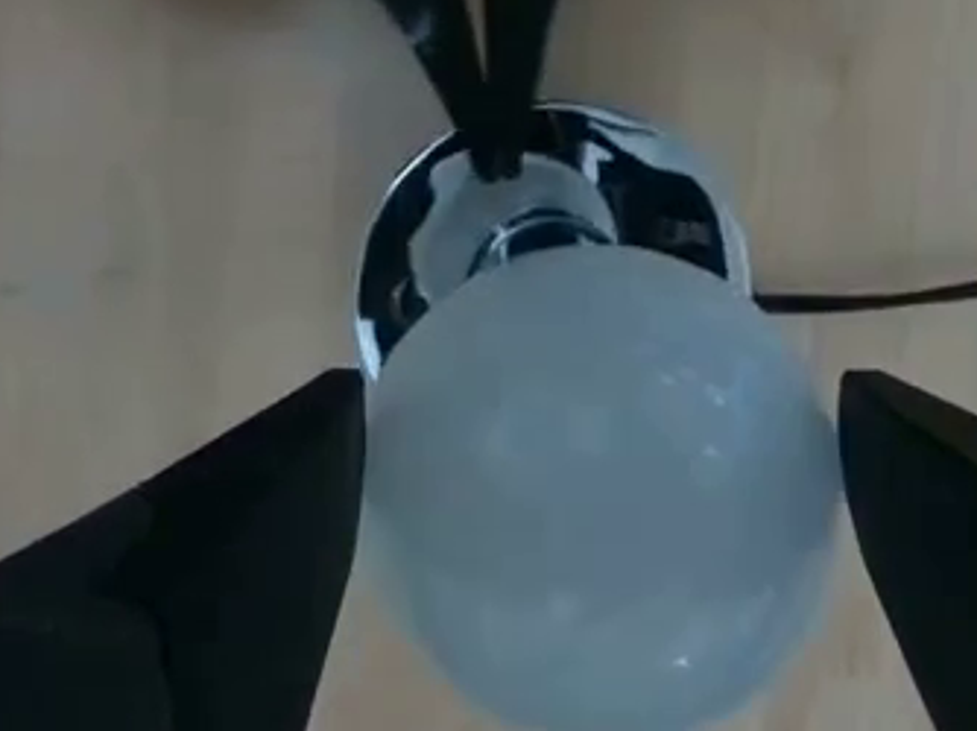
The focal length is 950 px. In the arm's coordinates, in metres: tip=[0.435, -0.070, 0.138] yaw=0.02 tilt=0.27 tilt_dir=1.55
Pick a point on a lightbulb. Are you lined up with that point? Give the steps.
Lightbulb: at (595, 451)
Going straight down, the gripper lands at: (600, 399)
Error right in the image ≈ -0.001 m
Error up in the image ≈ -0.004 m
Image right, in the arm's axes = (cos(yaw), sin(yaw)) = (cos(0.02), sin(0.02)) = (1.000, 0.020)
Image up, in the arm's axes = (-sin(yaw), cos(yaw)) = (-0.020, 1.000)
Move = error right × image right + error up × image up = -0.001 × (1.000, 0.020) + (-0.004) × (-0.020, 1.000) = (-0.001, -0.004) m
Target = tip + move = (0.435, -0.070) + (-0.001, -0.004) = (0.434, -0.074) m
Length of the move = √((-0.001)² + (-0.004)²) = 0.004 m
Lined up (within 0.02 m)? 0.004 < 0.02, so yes
